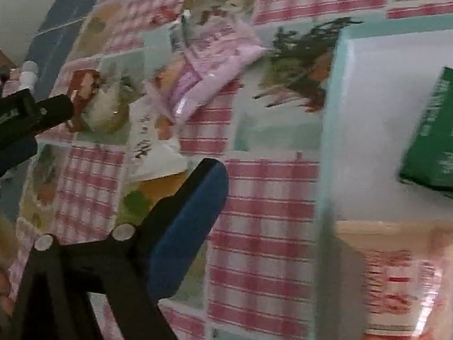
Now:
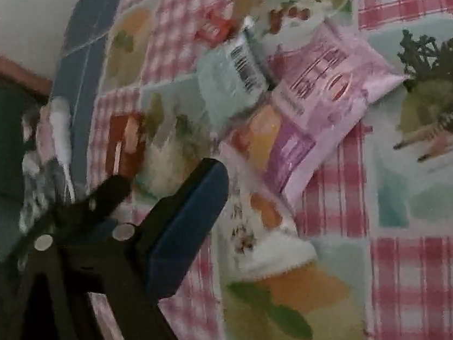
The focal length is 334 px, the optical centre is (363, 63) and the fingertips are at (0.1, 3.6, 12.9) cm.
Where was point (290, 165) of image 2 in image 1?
[183, 89]
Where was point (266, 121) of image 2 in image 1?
[176, 63]
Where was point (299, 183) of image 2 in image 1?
[187, 107]
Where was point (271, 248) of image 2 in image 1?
[159, 157]
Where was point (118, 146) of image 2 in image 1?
[75, 92]
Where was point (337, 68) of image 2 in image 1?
[226, 36]
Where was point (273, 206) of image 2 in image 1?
[168, 125]
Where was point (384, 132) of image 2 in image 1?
[250, 88]
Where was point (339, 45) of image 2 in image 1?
[232, 26]
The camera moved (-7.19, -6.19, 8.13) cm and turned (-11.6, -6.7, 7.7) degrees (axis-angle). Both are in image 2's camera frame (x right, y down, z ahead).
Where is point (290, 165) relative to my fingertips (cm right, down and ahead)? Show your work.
Same point in image 1: (183, 89)
Lens distortion: significant, but it mostly cancels in the depth
With the camera's turn undone = (183, 89) rotated by (11.6, 6.7, -7.7) degrees = (231, 42)
Disparity in y = 42 - 165 = -123 px
Pixels from centre = 42 - 63 = -21 px
Depth = (focal length * move down - pixels from centre * move ahead) / disparity = (334 * (-6.19) - (-21) * 8.13) / (-123) = (-2067.46 - (-170.73)) / (-123) = -1896.73 / (-123) = 15.4 cm
Right of the camera: about -3.5 cm
Down from the camera: about 5.0 cm
Offset = (right, down, depth) - fingertips = (-3.5, 5.0, 15.4) - (0.1, 3.6, 12.9) = (-3.6, 1.4, 2.5) cm
Would the fingertips close on that exact spot? no
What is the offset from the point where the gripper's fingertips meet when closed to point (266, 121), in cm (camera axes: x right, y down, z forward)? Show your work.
Same point in image 1: (176, 63)
Lens distortion: significant, but it mostly cancels in the depth
With the camera's turn undone = (176, 63) rotated by (11.6, 6.7, -7.7) degrees = (219, 18)
Disparity in y = 18 - 121 = -103 px
Pixels from centre = 18 - 63 = -45 px
Depth = (focal length * move down - pixels from centre * move ahead) / disparity = (334 * (-6.19) - (-45) * 8.13) / (-103) = (-2067.46 - (-365.85)) / (-103) = -1701.61 / (-103) = 16.5 cm
Right of the camera: about -5.0 cm
Down from the camera: about 3.0 cm
Offset = (right, down, depth) - fingertips = (-5.0, 3.0, 16.5) - (0.1, 3.6, 12.9) = (-5.1, -0.6, 3.6) cm
Would the fingertips close on that exact spot? no
